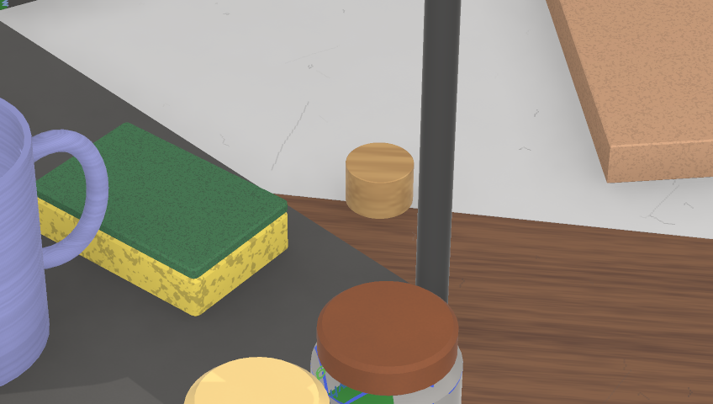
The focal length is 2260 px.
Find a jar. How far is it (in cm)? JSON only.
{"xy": [388, 347], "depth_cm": 87.3}
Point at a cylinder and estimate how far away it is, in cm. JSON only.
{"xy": [379, 180], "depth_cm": 110.6}
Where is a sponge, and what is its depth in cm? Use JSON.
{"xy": [168, 219], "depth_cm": 104.3}
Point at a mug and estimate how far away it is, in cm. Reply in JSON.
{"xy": [24, 234], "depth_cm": 96.7}
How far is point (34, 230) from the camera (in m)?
0.976
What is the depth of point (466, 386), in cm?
102.2
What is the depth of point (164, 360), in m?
1.009
